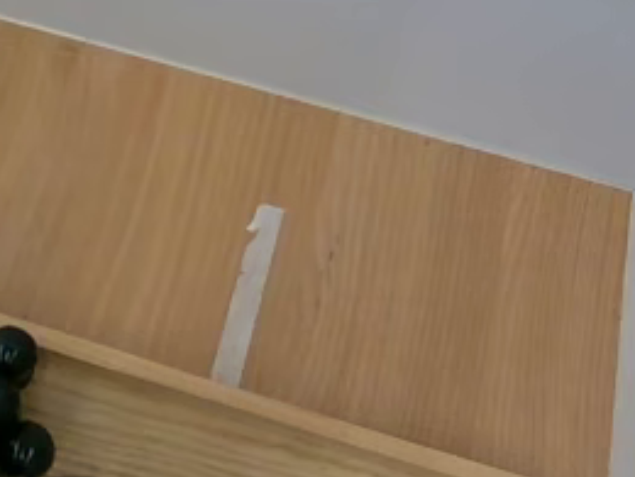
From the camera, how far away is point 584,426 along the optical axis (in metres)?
0.41

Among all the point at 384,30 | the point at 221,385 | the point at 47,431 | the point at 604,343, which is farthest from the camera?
the point at 604,343

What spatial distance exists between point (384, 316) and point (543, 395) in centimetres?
7.2

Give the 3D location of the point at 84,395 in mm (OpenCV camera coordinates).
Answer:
(-91, 61, 361)

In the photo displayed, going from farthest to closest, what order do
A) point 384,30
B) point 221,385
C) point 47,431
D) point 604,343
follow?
point 604,343 → point 384,30 → point 221,385 → point 47,431

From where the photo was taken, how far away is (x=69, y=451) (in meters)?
0.35

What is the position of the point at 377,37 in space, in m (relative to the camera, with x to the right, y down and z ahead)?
(0.023, -0.083, 0.404)

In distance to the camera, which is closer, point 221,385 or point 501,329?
point 221,385

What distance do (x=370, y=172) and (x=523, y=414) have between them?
4.87 inches

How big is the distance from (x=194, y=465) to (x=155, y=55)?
19.5 centimetres

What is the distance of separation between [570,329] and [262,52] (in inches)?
7.04

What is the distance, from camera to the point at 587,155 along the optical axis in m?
0.45

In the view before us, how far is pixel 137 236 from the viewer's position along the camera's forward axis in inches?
15.94

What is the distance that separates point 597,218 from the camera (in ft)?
1.49

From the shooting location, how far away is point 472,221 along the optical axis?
440 mm

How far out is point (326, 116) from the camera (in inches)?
17.70

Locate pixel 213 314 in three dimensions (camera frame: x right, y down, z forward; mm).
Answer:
(-44, 32, 396)

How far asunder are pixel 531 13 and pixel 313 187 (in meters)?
0.12

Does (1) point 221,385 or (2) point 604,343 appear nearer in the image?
(1) point 221,385

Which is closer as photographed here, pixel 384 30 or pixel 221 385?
pixel 221 385

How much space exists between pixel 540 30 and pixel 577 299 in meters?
0.12

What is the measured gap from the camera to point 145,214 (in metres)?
0.41

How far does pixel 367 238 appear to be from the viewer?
0.43m
